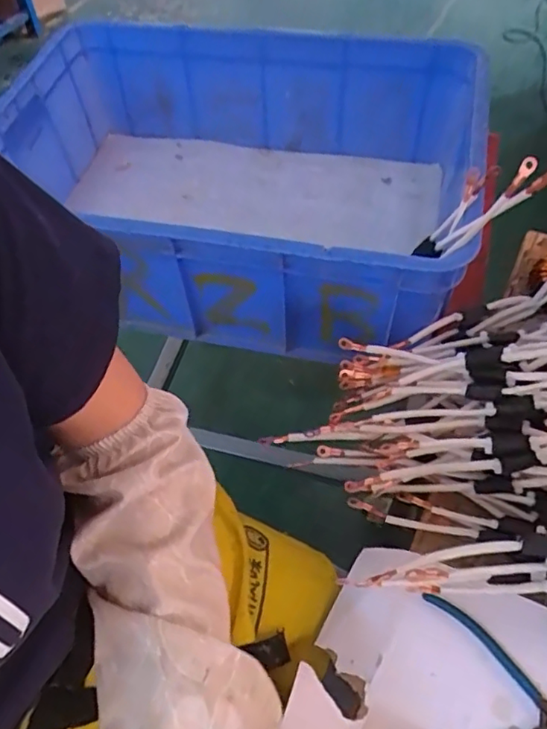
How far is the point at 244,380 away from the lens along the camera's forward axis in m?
1.683

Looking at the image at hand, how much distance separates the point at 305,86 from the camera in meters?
0.829

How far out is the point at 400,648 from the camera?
0.476 m

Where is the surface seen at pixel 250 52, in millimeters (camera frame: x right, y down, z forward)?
(-33, -456, 825)

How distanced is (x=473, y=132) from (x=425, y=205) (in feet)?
0.377

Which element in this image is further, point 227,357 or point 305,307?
point 227,357

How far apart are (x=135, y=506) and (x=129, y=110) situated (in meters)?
0.793

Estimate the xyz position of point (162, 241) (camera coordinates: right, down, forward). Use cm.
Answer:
(-11.6, -12.9, 59.1)

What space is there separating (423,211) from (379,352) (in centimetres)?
37.4

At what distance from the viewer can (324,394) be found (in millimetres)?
1561

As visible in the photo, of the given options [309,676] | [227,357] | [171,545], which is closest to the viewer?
[171,545]

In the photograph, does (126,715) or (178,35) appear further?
(178,35)

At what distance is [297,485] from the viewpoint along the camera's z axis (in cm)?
133.4

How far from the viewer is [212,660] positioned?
1.019ft

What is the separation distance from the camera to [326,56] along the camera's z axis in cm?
78.4

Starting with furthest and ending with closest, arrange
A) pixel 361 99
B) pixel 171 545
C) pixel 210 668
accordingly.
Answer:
1. pixel 361 99
2. pixel 171 545
3. pixel 210 668

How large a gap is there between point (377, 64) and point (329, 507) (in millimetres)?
905

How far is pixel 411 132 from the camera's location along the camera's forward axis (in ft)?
2.746

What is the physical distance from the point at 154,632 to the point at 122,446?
110mm

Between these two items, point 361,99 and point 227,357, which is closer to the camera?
point 361,99

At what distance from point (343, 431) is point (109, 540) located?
27.6cm

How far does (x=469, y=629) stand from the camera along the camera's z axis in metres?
0.475

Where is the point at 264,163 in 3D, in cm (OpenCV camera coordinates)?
(-1.4, -32.6, 92.0)
